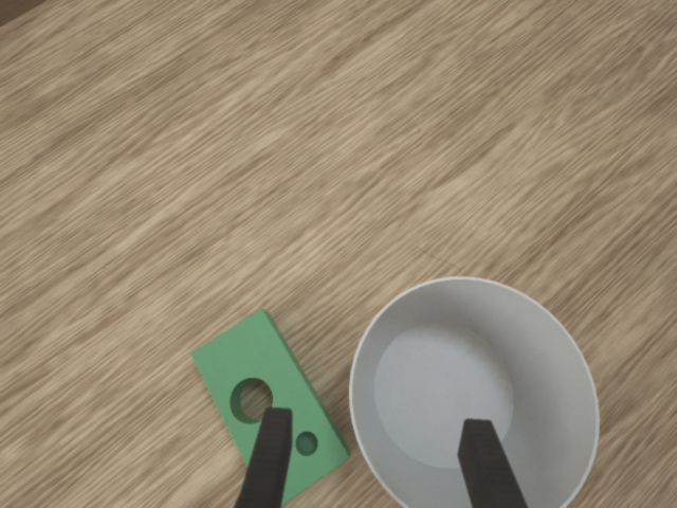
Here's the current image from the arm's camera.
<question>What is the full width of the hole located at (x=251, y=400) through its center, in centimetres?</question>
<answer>2.6 cm</answer>
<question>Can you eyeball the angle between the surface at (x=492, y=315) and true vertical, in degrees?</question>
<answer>15 deg</answer>
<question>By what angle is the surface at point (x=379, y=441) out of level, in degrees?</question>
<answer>72 deg</answer>
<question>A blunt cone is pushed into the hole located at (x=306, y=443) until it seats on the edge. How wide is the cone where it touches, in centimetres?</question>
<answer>1.3 cm</answer>
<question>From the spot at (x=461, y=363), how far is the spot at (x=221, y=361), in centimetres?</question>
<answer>14.9 cm</answer>
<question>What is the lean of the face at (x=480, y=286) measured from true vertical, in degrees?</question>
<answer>3 deg</answer>
